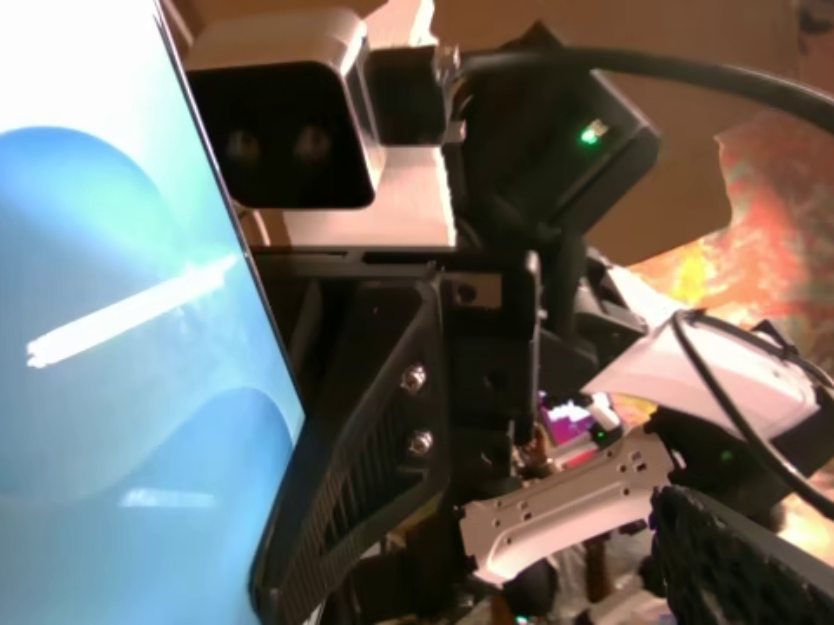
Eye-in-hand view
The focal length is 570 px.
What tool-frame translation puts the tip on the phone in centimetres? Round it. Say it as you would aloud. Left four centimetres, up two centimetres, back zero centimetres.
